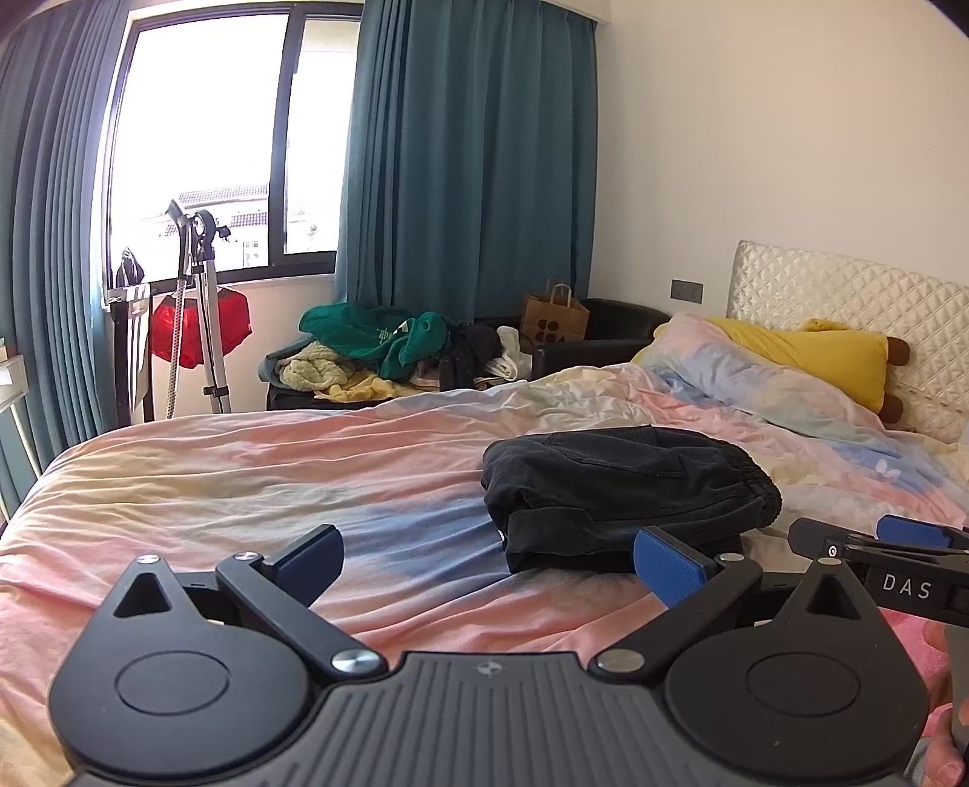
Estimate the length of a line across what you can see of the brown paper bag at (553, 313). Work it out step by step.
Real size: about 30.8 cm
Edge pixels: (523, 309), (588, 318)
Apparent size = sqrt((588 - 523)^2 + (318 - 309)^2) = 66 px
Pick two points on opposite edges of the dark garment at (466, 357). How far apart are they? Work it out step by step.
Real size: about 21.3 cm
Edge pixels: (441, 357), (495, 357)
Apparent size = 495 - 441 = 54 px
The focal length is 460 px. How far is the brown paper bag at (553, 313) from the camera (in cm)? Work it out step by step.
Distance from the camera = focal length * real size / apparent size = 460 * 30.8 / 66 = 214.7 cm
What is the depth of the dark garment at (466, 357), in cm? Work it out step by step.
Distance from the camera = focal length * real size / apparent size = 460 * 21.3 / 54 = 181.4 cm
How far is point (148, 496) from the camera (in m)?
0.547
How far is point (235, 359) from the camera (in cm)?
185.4
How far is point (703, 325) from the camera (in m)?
1.336
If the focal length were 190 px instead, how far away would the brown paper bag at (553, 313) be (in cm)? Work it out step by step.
Distance from the camera = focal length * real size / apparent size = 190 * 30.8 / 66 = 88.7 cm
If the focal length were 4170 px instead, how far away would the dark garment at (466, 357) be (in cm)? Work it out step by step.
Distance from the camera = focal length * real size / apparent size = 4170 * 21.3 / 54 = 1644.8 cm
